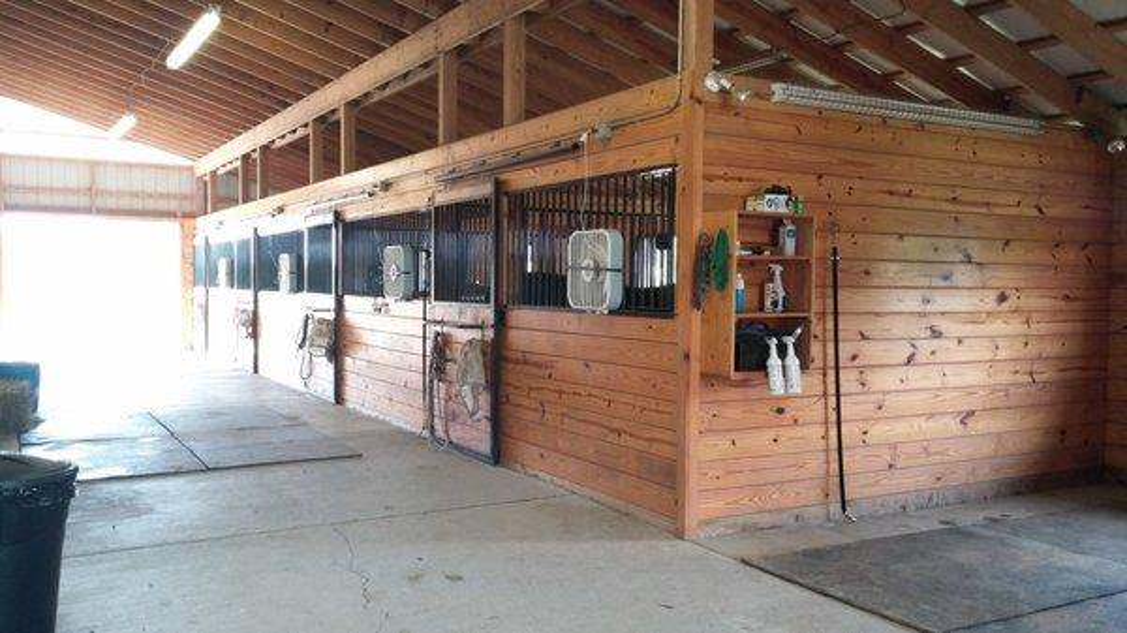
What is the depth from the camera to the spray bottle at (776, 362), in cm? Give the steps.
Opposite edges: (772, 336), (777, 395)
Physical span across the line of sight: about 27.4 cm
Span in the image = sqrt((777 - 772)^2 + (395 - 336)^2) = 59 px
Focal length: about 900 px
Distance from the camera = focal length * physical span / span in the image = 900 * 27.4 / 59 = 418.0 cm
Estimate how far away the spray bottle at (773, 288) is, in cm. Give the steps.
Opposite edges: (775, 262), (775, 312)
Physical span across the line of sight: about 24.2 cm
Span in the image = 312 - 262 = 50 px
Distance from the camera = focal length * physical span / span in the image = 900 * 24.2 / 50 = 435.6 cm
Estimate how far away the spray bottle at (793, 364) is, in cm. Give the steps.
Opposite edges: (794, 331), (794, 394)
Physical span across the line of sight: about 29.7 cm
Span in the image = 394 - 331 = 63 px
Distance from the camera = focal length * physical span / span in the image = 900 * 29.7 / 63 = 424.3 cm
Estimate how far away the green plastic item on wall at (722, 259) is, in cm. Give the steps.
Opposite edges: (720, 228), (720, 291)
Physical span across the line of sight: about 28.5 cm
Span in the image = 291 - 228 = 63 px
Distance from the camera = focal length * physical span / span in the image = 900 * 28.5 / 63 = 407.1 cm
